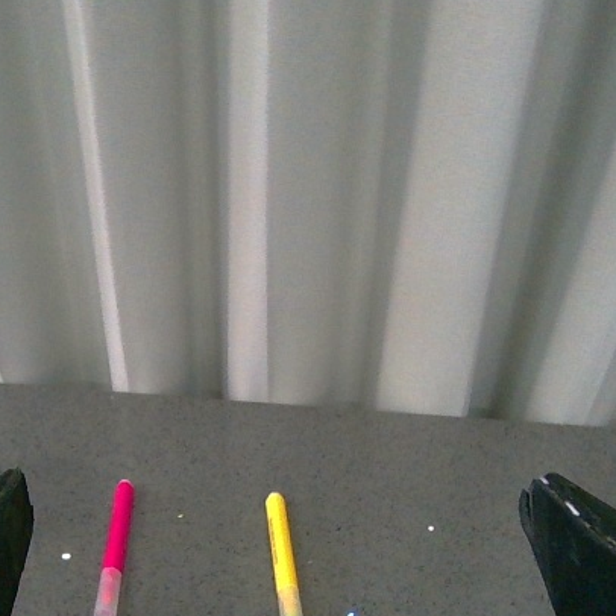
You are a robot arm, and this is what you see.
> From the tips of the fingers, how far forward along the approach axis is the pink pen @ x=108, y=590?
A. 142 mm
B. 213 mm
B
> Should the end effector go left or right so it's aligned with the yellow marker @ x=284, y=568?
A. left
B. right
B
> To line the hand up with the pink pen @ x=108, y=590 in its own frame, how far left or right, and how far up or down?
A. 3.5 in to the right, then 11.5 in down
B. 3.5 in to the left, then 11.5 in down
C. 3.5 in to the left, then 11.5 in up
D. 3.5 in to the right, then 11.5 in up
B
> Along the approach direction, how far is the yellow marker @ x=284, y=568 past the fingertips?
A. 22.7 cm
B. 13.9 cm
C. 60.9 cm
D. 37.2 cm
A
